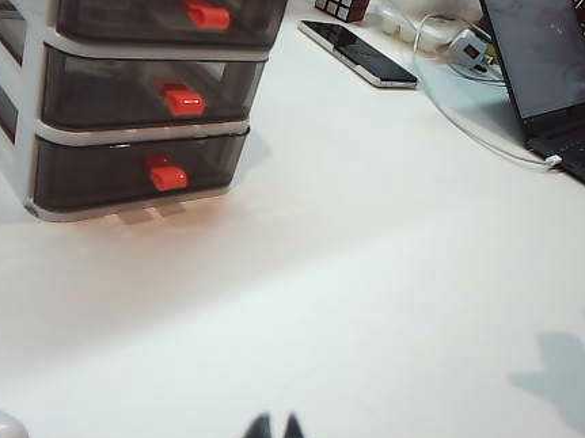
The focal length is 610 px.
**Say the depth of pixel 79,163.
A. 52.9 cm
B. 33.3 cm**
B. 33.3 cm

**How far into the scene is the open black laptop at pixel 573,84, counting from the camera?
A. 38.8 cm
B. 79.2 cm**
B. 79.2 cm

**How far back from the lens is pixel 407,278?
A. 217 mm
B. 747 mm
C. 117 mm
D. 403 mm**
D. 403 mm

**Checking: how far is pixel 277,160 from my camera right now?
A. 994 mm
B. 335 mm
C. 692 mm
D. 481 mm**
D. 481 mm

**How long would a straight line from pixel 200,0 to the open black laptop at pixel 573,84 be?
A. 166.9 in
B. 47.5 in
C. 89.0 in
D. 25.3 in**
D. 25.3 in

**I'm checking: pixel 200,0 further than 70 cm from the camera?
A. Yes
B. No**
B. No

